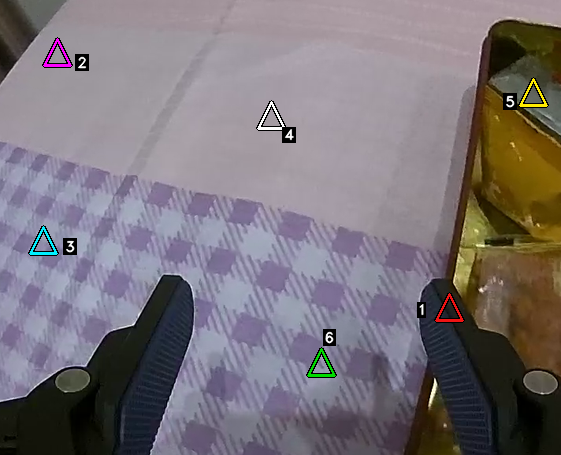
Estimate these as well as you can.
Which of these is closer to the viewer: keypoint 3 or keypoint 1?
Keypoint 1
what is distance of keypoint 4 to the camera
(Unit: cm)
25.9 centimeters
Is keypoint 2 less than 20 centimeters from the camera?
No
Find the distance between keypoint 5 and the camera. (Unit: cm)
20.1 centimeters
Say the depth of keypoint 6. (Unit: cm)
19.8 centimeters
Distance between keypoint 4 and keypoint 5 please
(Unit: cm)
13.8 centimeters
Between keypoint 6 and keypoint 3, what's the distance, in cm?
16.7 centimeters
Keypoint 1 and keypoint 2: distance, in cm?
34.6 centimeters
